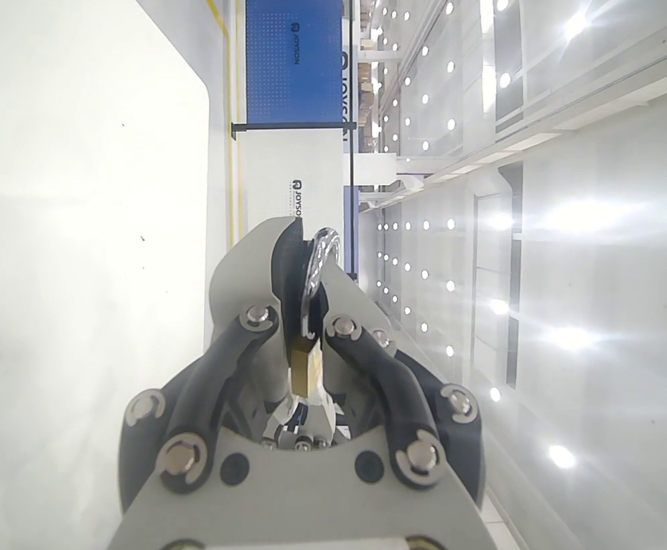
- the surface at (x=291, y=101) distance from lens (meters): 2.71
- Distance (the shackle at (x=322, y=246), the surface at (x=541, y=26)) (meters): 4.97
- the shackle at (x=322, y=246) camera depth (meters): 0.12
